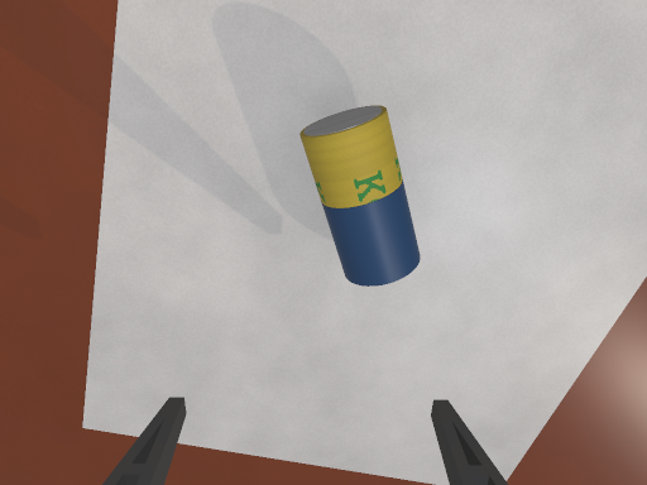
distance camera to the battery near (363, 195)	0.13 m
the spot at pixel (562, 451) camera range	0.22 m
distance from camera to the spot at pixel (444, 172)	0.15 m
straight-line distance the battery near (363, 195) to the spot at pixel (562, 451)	0.18 m
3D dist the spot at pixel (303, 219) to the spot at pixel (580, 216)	0.10 m
